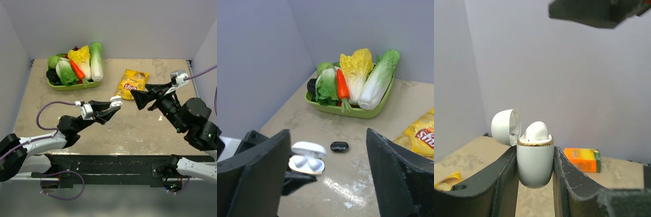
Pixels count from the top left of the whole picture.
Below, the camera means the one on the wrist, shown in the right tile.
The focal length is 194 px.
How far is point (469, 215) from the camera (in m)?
0.049
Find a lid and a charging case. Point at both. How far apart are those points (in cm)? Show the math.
Lid: pixel (505, 127), depth ≈ 10.9 cm
Charging case: pixel (534, 161), depth ≈ 11.0 cm
Difference across the image ≈ 2.6 cm
Depth difference = 11.0 − 10.9 = 0.1 cm
Total distance = √(difference across the image² + depth difference²) = √(2.6² + 0.1²) = 2.6 cm
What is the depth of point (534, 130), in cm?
11.4
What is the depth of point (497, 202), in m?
0.073
